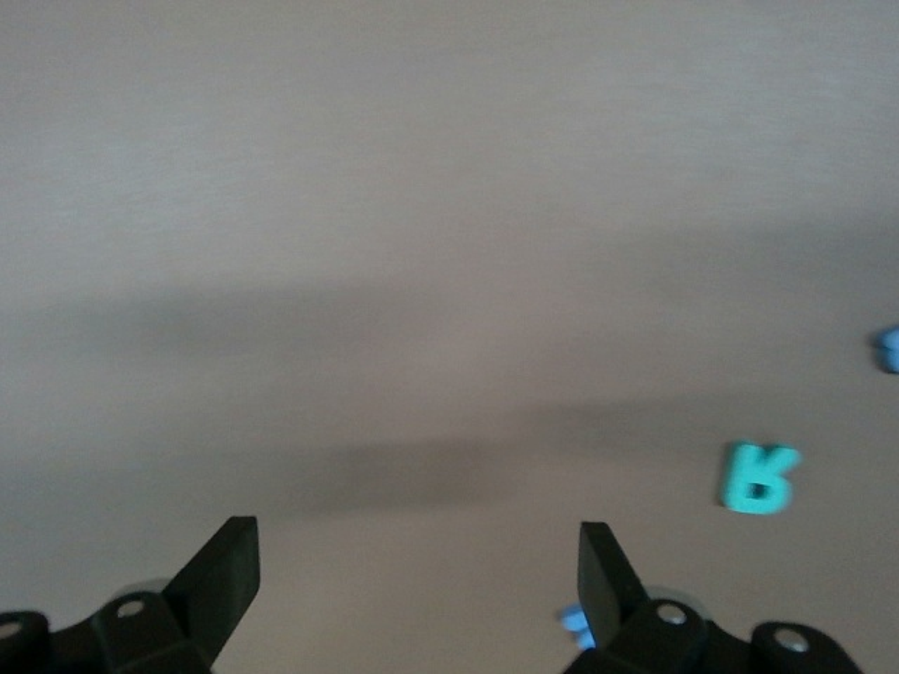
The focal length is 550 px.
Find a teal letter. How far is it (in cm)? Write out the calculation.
Position in the image: (759, 479)
Endpoints: (753, 515), (764, 446)
Apparent span = sqrt((764 - 753)**2 + (515 - 446)**2) = 70 px
Physical span ~ 3.3 cm
Distance = focal length * physical span / apparent span = 550 * 3.3 / 70 = 25.9 cm
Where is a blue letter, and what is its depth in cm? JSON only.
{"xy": [572, 621], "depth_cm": 27.4}
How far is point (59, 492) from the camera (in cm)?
28.3
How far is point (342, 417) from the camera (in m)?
0.26
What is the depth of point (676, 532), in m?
0.27
